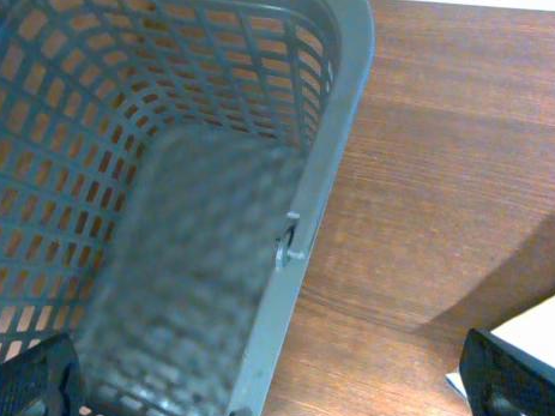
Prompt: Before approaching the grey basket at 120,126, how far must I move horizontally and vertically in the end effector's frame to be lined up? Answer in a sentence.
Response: Aligning the claw with the grey basket at 120,126 in the tool frame takes 0.178 metres to the left and 0.035 metres down.

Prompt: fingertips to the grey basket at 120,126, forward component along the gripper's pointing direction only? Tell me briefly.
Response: 0.385 metres forward.

